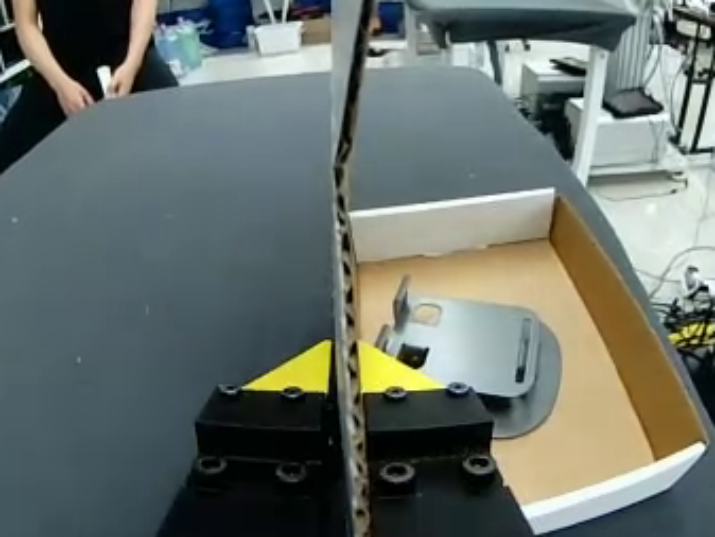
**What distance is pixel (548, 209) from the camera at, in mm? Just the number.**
277

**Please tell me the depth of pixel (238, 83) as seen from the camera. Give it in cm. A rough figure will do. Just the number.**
62

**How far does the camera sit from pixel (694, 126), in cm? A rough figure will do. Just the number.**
179

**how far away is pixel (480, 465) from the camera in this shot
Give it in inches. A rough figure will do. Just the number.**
3

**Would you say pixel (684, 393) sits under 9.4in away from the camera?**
yes

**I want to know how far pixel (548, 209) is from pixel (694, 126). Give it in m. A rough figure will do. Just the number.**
2.33

